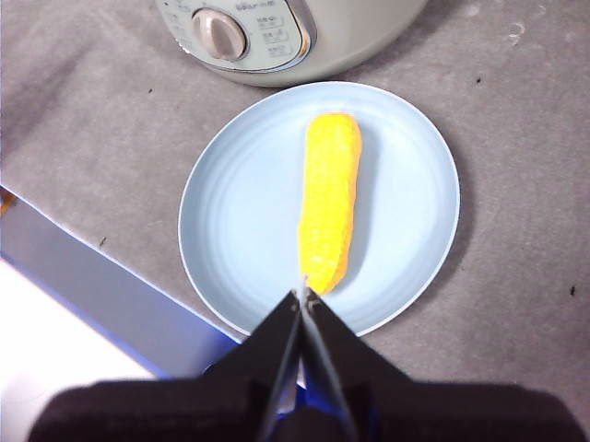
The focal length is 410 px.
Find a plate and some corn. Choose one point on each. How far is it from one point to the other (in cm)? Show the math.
Plate: pixel (230, 212), depth ≈ 32.6 cm
Corn: pixel (330, 200), depth ≈ 27.3 cm
Gap in the image plane ≈ 7.6 cm
Depth gap = 32.6 − 27.3 = 5.3 cm
Straight-line distance = √(gap in the image plane² + depth gap²) = √(7.6² + 5.3²) = 9.3 cm
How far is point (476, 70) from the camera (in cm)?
32.2
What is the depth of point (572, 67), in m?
0.301
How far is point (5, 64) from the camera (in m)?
0.500
